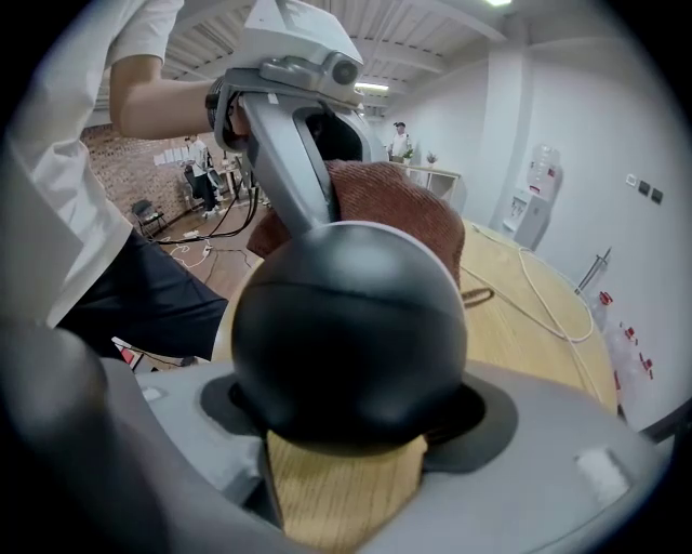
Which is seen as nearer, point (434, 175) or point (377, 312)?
point (377, 312)

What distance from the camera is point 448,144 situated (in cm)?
186.9

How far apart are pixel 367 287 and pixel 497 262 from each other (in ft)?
0.880

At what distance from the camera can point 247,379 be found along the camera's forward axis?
7.3cm

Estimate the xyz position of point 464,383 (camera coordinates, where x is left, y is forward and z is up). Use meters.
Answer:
(-0.064, 0.070, -0.062)

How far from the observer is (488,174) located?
1333mm

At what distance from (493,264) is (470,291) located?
3.93 inches

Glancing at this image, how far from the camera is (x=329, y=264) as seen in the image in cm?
7.4

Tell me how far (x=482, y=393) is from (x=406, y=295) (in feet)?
0.222

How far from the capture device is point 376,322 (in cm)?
6.7

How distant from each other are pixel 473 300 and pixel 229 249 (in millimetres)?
1979

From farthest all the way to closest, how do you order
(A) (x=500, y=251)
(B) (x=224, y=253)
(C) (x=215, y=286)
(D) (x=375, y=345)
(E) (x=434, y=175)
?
(E) (x=434, y=175) > (B) (x=224, y=253) > (C) (x=215, y=286) > (A) (x=500, y=251) > (D) (x=375, y=345)

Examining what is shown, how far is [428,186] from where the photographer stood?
8.935 feet

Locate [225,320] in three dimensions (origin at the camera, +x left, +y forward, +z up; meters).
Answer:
(0.112, 0.122, -0.043)

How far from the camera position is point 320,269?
0.240 feet

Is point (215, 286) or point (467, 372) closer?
point (467, 372)

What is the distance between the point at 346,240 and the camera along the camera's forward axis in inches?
3.03
